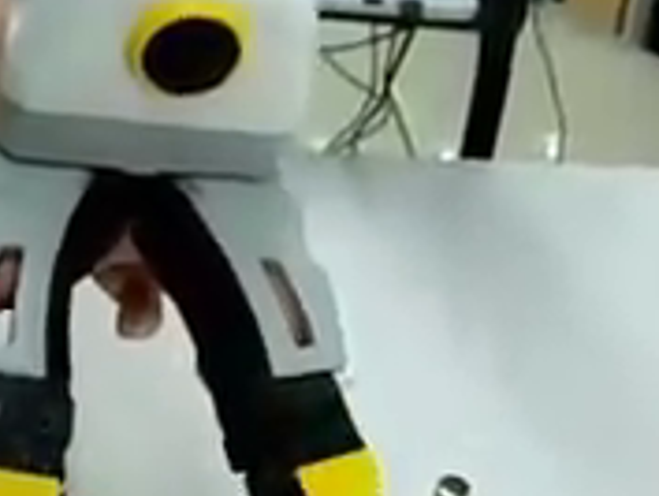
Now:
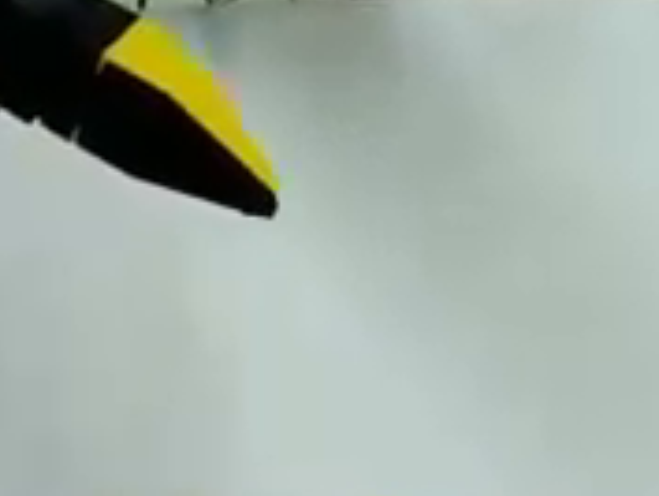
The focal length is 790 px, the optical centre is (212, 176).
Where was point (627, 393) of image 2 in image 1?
[651, 488]
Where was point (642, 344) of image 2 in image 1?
out of view
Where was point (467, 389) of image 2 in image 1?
[539, 474]
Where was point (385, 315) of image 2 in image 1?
[486, 419]
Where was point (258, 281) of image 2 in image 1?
[397, 386]
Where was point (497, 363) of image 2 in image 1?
[561, 459]
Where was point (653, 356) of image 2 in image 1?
out of view
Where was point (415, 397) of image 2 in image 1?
[504, 475]
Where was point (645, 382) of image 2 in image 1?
out of view
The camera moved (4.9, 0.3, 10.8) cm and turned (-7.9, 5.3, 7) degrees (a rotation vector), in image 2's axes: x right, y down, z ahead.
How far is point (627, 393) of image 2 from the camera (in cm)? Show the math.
Match in image 1: (651, 488)
Lens distortion: too large to triangulate
Estimated depth ≈ 23.3 cm
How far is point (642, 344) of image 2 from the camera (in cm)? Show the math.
Match in image 1: out of view, so can't triangulate
Estimated depth ≈ 25.2 cm
